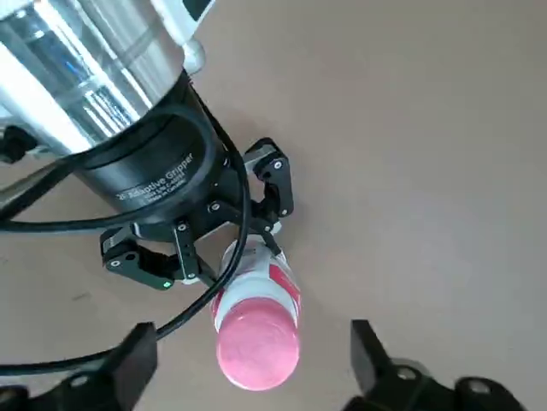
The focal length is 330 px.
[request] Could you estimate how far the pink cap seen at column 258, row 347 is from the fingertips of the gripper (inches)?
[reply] 0.4 inches.
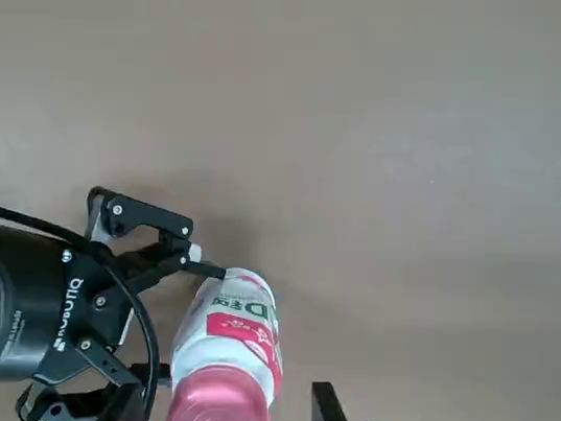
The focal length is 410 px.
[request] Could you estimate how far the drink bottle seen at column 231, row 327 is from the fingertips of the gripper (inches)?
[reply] 1.5 inches.
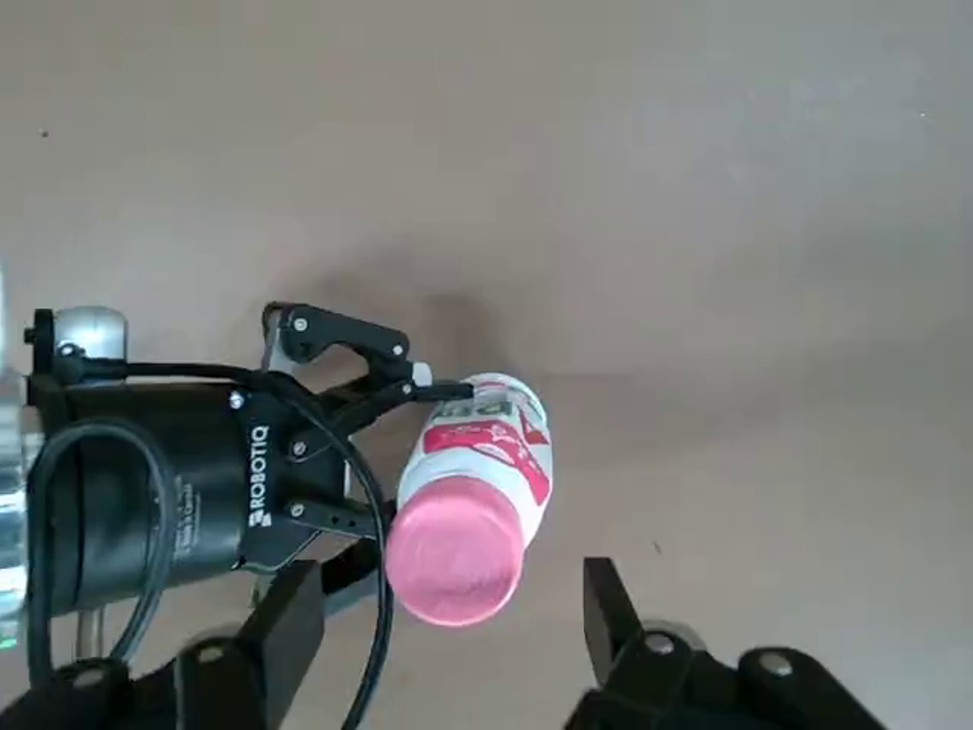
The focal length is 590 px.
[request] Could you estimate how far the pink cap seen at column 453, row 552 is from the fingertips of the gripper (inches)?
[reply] 0.5 inches.
